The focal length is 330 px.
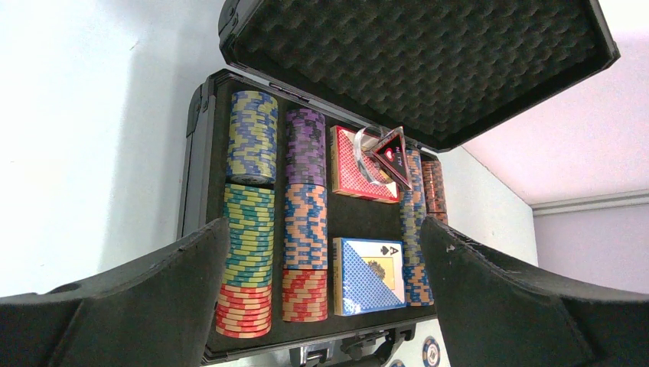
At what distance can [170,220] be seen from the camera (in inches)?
9.91

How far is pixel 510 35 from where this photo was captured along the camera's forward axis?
30.3 centimetres

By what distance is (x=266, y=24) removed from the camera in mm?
247

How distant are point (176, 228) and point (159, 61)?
0.138 m

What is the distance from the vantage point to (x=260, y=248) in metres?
0.226

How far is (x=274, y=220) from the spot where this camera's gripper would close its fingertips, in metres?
0.111

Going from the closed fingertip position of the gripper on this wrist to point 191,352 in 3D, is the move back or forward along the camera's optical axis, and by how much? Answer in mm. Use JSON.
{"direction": "back", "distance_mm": 43}

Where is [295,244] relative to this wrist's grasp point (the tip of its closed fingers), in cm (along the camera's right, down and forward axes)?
(-2.2, 2.7, 10.4)

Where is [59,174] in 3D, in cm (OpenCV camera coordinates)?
(-17.3, -0.6, 21.0)

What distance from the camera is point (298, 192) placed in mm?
263

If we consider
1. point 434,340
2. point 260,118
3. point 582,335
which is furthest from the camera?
point 434,340

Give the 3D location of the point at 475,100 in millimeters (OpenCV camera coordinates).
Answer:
(175, -98, 386)

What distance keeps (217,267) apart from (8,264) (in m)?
0.150

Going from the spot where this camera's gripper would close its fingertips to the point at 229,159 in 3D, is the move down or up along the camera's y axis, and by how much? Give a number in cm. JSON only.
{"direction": "up", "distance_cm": 3.7}

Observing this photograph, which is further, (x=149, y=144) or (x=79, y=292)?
(x=149, y=144)

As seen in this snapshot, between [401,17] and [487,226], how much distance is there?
521 mm

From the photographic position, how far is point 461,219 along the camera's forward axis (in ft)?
1.906

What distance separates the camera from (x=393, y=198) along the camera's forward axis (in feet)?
1.158

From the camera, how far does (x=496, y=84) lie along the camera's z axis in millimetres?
366

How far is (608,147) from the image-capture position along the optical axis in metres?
0.591

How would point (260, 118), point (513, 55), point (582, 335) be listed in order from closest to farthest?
point (582, 335)
point (260, 118)
point (513, 55)

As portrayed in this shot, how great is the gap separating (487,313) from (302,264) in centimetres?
17.6

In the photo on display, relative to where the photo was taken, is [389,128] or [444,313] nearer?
[444,313]

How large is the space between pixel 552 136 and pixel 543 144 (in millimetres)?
27

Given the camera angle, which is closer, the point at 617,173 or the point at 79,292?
the point at 79,292

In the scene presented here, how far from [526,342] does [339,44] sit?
26.2 cm

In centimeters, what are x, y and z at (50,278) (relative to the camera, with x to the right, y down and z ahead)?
(-16.8, 5.8, 19.8)
